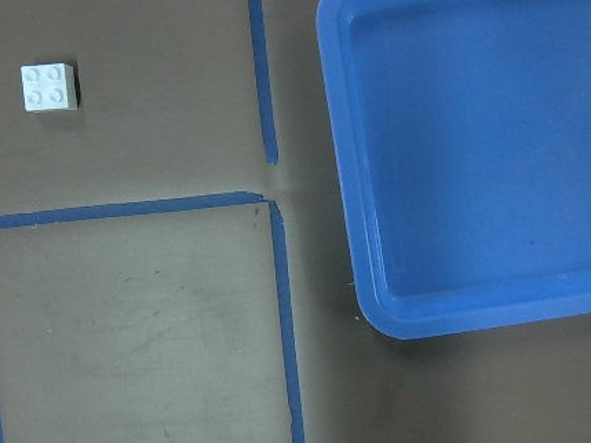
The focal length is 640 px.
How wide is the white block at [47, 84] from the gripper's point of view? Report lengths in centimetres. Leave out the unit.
3.6
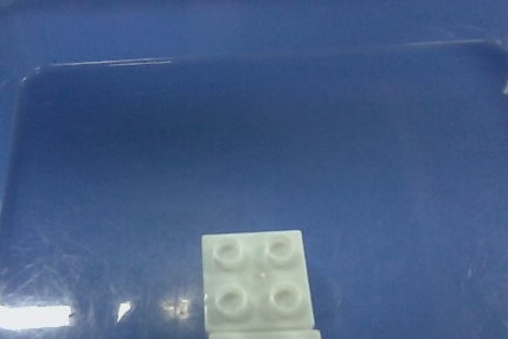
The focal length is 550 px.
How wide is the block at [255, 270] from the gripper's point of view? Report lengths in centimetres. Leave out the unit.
3.1
